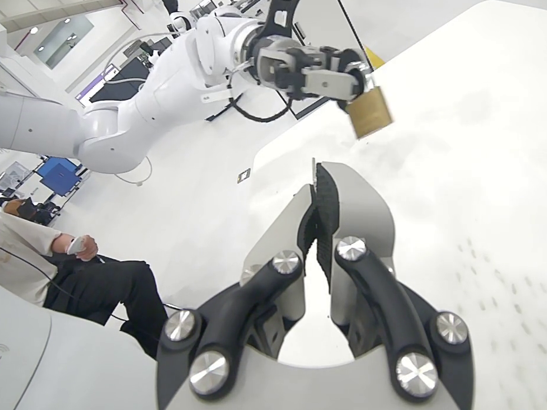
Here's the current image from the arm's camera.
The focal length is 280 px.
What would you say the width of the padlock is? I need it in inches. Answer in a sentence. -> The width of the padlock is 1.3 inches.
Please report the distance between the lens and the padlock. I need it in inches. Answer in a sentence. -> By my estimate, the padlock is 9.8 inches from the camera.
